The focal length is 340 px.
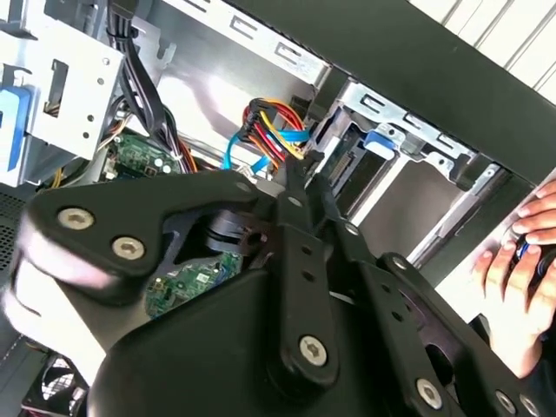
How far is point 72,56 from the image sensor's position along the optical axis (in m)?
0.158

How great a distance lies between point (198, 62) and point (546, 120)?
10.43 inches

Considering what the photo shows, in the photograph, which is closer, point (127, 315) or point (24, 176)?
point (127, 315)

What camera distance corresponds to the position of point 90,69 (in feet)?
0.527

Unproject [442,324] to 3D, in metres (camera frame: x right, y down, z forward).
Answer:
(0.048, 0.034, 0.099)

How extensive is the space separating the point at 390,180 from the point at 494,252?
1.021 ft

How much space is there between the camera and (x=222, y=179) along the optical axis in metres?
0.111

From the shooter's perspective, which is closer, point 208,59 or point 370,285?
point 370,285

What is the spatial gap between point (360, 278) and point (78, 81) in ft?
0.517

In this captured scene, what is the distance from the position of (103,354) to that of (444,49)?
16.8 cm

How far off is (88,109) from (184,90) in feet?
0.543

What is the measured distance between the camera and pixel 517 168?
0.179m

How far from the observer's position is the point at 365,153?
7.69 inches

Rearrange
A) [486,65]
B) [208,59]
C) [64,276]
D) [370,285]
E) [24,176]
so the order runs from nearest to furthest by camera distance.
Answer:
[64,276] < [370,285] < [486,65] < [24,176] < [208,59]

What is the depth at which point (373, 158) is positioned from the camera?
0.645 ft

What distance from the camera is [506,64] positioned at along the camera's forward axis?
1.046 feet

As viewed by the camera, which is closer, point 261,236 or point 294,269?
point 294,269

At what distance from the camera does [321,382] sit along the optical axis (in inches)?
2.32

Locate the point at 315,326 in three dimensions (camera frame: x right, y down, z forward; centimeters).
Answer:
(0.8, 2.4, 6.9)

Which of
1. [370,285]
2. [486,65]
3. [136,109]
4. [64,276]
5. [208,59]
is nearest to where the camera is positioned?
[64,276]

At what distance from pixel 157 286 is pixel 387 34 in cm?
37.5

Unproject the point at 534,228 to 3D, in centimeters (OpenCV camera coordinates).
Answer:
(28.8, 2.4, 38.0)

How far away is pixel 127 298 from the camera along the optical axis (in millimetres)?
68
